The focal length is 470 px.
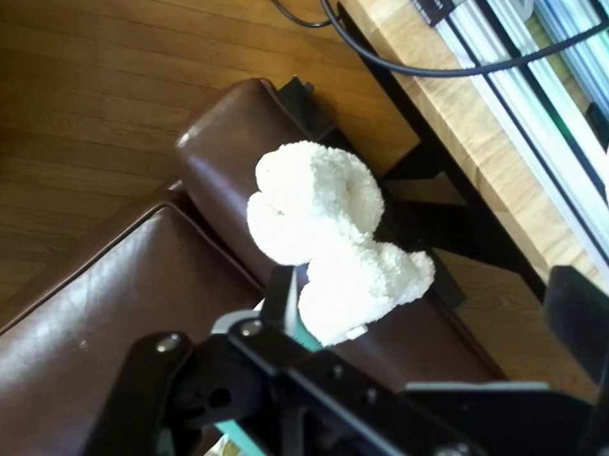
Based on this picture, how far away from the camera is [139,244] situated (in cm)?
60.2

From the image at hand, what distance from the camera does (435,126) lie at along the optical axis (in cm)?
38.3

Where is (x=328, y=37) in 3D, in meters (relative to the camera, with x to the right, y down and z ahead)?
(0.056, -0.428, 1.045)

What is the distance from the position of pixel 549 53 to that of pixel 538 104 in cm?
3.8

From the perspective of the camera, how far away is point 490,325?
1139 mm

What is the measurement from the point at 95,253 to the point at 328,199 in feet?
1.216

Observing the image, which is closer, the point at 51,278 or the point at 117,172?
the point at 51,278

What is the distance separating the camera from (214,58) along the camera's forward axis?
1.029 m

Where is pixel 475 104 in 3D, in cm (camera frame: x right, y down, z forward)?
(13.6, -9.9, 36.4)

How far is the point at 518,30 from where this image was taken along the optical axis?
1.071ft

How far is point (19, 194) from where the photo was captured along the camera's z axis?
3.339ft

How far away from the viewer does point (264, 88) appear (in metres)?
0.429

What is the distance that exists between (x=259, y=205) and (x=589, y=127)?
266 mm

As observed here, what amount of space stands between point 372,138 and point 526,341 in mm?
650

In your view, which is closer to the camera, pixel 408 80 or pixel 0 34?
pixel 408 80

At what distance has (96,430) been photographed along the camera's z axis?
0.278ft

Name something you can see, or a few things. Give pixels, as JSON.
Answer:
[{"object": "book", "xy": [223, 448]}]

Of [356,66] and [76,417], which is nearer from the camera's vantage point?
[76,417]
